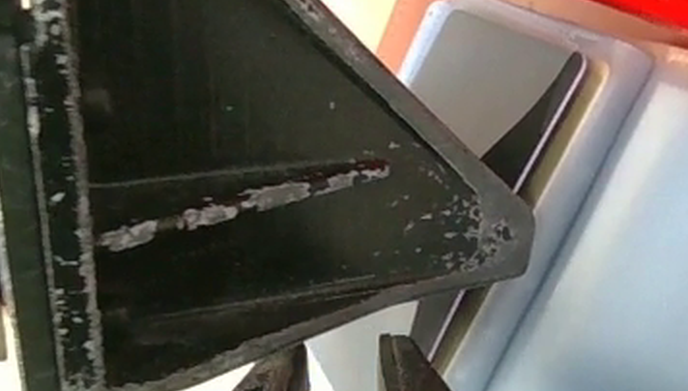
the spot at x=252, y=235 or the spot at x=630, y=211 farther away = The spot at x=630, y=211.
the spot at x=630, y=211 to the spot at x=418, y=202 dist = 4.7 cm.
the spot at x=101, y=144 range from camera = 10.8 cm.
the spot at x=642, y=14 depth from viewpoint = 14.2 cm.
